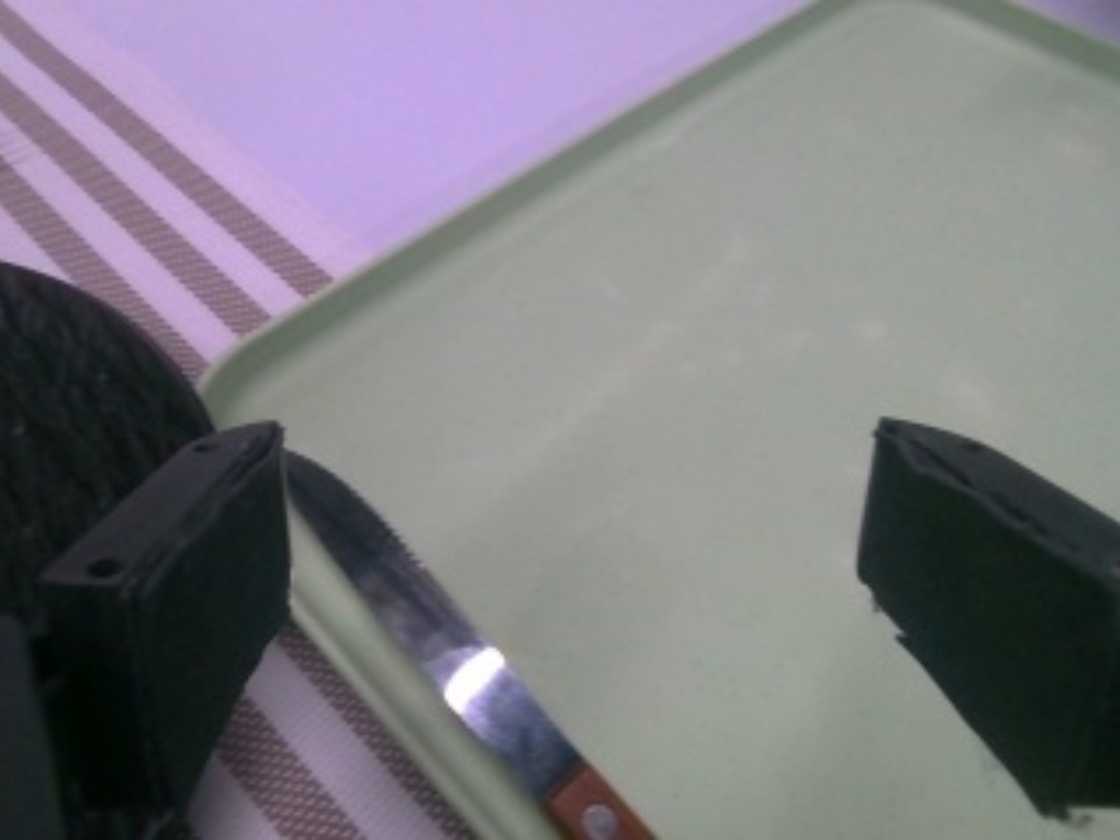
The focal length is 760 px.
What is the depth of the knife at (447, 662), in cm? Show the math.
Physical span: about 1.3 cm
Endpoints: (430, 677), (478, 636)
Apparent span = sqrt((478 - 430)^2 + (677 - 636)^2) = 63 px
Distance from the camera = focal length * physical span / apparent span = 760 * 1.3 / 63 = 15.7 cm
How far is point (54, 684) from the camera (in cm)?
6.3
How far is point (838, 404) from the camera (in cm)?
21.1
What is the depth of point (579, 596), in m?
0.175
